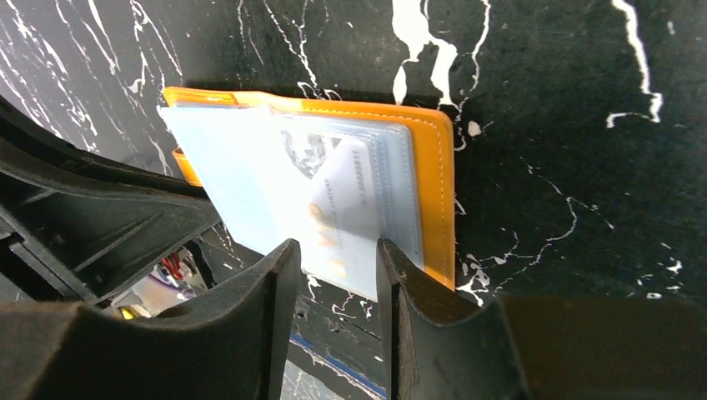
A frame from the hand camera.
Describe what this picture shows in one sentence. A black gripper is positioned over an orange-edged holder with clear plastic sleeves, lying on a dark surface with white veins.
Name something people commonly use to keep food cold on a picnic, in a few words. A cooler with ice packs
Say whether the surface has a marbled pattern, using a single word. Yes
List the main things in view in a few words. Card holder, black gripper parts, marbled surface
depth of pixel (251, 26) Its depth is about 13.9 cm.
